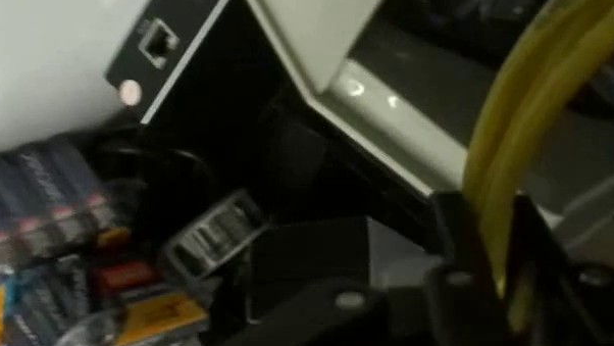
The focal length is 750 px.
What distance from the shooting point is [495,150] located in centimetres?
15.8

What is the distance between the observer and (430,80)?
0.250 metres

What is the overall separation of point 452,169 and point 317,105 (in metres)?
0.048

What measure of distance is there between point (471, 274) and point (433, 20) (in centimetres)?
16.5

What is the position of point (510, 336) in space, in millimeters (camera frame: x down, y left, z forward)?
(22, -28, 99)

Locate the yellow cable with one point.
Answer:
[597,3]

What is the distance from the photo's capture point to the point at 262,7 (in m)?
0.257

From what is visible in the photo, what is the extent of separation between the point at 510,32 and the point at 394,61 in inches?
2.13

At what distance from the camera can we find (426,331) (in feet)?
0.392

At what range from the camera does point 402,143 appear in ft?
0.780

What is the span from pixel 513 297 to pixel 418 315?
2.8 cm

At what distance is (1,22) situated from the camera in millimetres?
263

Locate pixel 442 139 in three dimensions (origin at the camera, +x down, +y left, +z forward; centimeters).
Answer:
(-1.0, -4.2, 22.9)

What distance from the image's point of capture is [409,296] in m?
0.128

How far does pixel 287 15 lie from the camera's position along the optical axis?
0.251 meters

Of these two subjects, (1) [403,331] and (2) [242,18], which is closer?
(1) [403,331]
